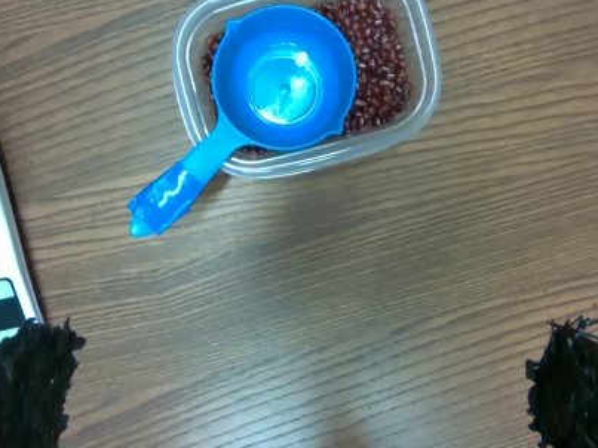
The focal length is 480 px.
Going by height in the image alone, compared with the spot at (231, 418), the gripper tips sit higher.
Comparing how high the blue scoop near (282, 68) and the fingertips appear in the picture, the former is higher.
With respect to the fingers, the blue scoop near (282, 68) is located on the left.
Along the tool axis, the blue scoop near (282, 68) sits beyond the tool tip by 24.7 centimeters.
